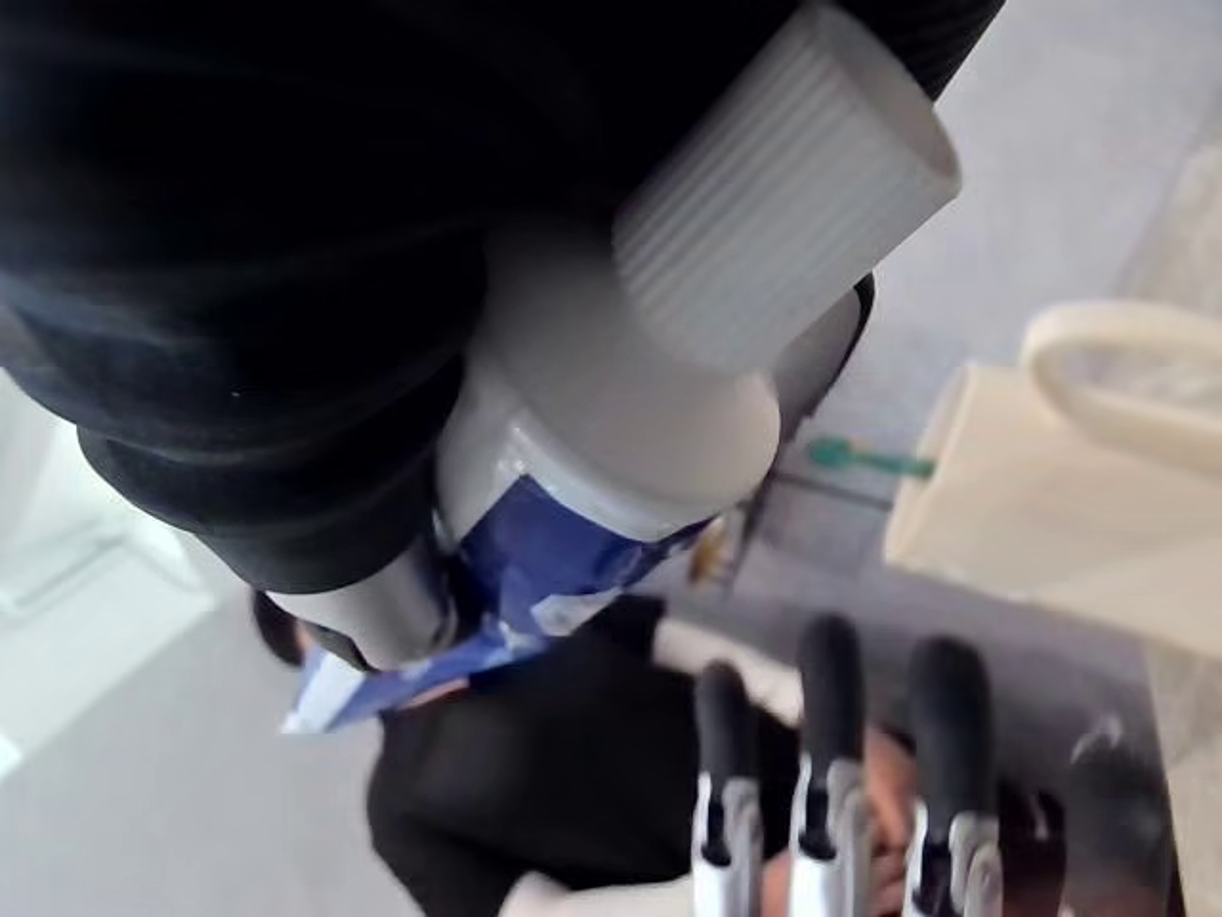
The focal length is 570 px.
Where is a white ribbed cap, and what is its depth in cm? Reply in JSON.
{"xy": [816, 167], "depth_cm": 5.5}
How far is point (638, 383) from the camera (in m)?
0.071
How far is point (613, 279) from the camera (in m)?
0.068
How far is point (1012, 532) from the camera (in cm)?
18.4
